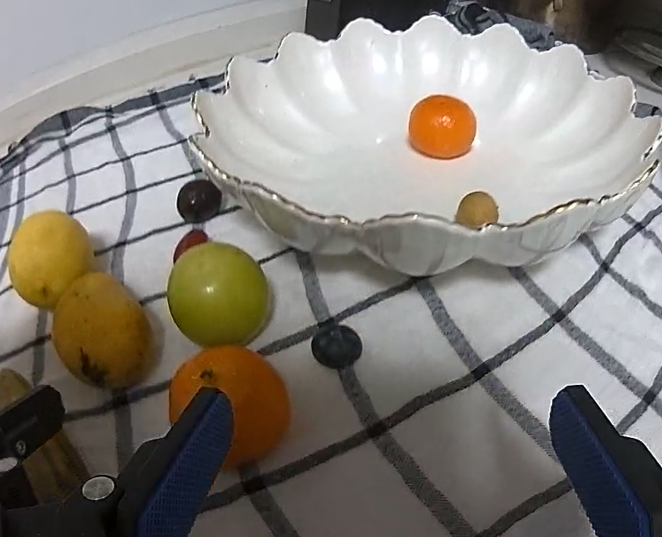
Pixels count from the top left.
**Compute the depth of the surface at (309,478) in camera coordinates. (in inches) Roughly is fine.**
Its depth is about 7 in.

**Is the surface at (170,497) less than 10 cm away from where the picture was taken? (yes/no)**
yes

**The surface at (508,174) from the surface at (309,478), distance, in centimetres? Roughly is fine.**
Approximately 22 cm.

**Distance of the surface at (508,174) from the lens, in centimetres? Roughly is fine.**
29 cm, roughly.

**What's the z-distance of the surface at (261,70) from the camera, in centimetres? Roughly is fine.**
Approximately 32 cm.

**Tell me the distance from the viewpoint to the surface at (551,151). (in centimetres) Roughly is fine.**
It's about 29 cm away.

